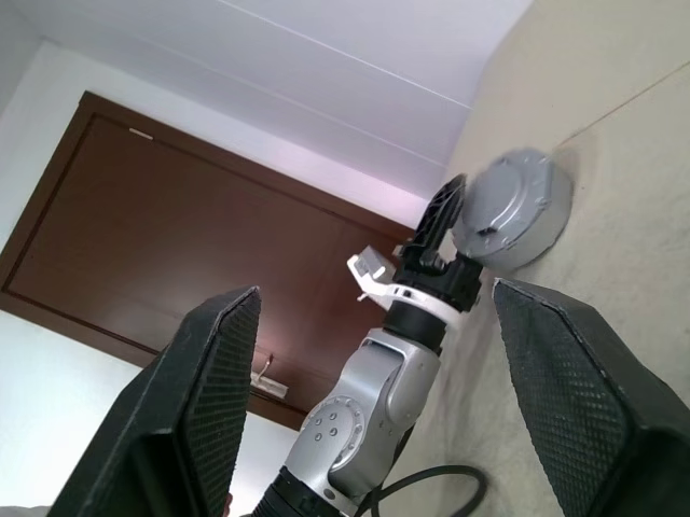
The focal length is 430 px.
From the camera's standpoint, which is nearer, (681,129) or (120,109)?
(681,129)

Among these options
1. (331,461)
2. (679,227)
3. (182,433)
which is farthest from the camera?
(331,461)

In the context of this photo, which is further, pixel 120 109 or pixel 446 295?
pixel 120 109

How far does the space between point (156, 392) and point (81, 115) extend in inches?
58.39

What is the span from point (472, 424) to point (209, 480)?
31.3 cm

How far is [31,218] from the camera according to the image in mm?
1200

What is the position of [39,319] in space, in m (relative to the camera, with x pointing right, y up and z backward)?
(-0.831, -0.168, -1.164)

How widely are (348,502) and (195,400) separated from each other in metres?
0.252

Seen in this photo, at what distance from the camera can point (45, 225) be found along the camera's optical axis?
1204 mm

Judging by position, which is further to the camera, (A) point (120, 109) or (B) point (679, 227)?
(A) point (120, 109)

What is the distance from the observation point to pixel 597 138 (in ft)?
1.014

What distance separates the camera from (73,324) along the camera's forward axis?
1.171 metres

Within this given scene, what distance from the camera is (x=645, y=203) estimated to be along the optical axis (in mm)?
236

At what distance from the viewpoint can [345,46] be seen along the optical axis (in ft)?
3.007

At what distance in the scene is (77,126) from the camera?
1.256m

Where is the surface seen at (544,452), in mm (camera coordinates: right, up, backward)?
(39, -37, -80)

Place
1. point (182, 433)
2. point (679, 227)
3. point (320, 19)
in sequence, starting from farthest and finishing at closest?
1. point (320, 19)
2. point (679, 227)
3. point (182, 433)

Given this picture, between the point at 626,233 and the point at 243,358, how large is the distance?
24.1 cm

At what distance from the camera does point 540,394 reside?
83 mm

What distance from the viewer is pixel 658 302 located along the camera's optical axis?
20.2cm

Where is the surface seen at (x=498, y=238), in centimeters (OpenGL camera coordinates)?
(11.3, 1.4, -29.9)

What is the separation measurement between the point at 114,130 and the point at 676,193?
1.400 m

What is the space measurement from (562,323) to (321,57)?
101.0 centimetres
